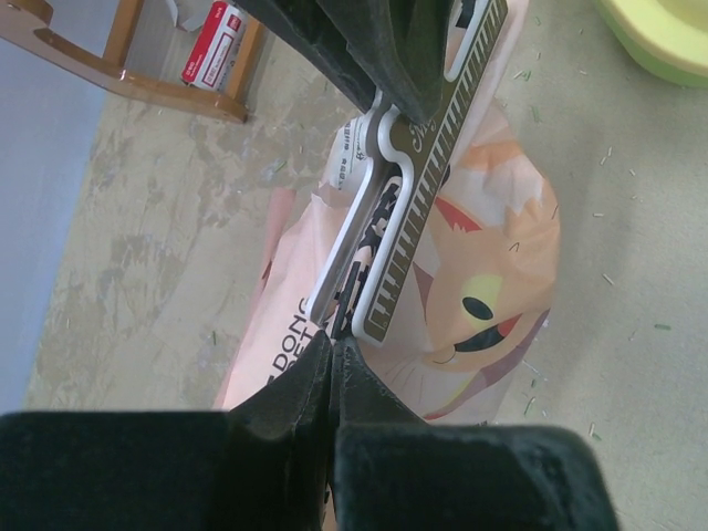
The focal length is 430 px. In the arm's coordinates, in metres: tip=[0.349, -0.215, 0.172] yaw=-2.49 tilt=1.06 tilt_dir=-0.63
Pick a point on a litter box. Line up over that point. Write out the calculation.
Litter box: at (662, 33)
Spot straight below the gripper: (447, 339)
Error right in the image: about 0.115 m
Error up in the image: about 0.125 m
Image right, in the arm's axes = (cos(yaw), sin(yaw)) = (cos(-2.49), sin(-2.49)) = (-0.795, -0.606)
Image up, in the arm's axes = (-sin(yaw), cos(yaw)) = (0.606, -0.795)
Move = error right * image right + error up * image up = 0.115 * (-0.795, -0.606) + 0.125 * (0.606, -0.795) = (-0.016, -0.169) m
New position = tip + move = (0.349, -0.215) + (-0.016, -0.169) = (0.333, -0.384) m
Length of the move = sqrt((-0.016)^2 + (-0.169)^2) = 0.170 m
Lined up already (within 0.02 m)? 0.170 >= 0.02, so no
